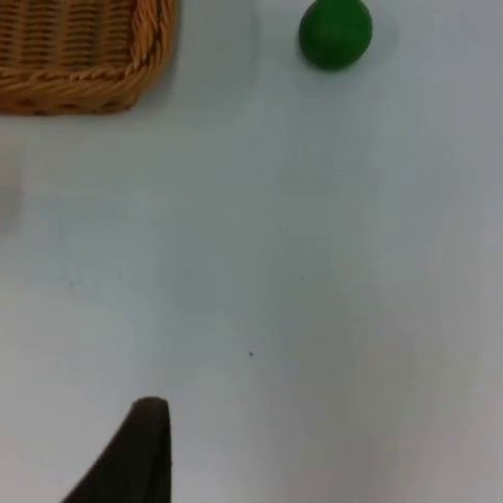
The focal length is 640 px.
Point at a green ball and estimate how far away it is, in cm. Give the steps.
Pixel: (335, 31)
Edge pixels: (298, 36), (371, 36)
Apparent size = 371 - 298 = 73 px
Physical size ~ 4.3 cm
Depth = focal length * physical size / apparent size = 640 * 4.3 / 73 = 37.7 cm
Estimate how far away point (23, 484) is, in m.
0.344
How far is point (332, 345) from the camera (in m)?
0.358
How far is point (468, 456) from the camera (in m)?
0.338
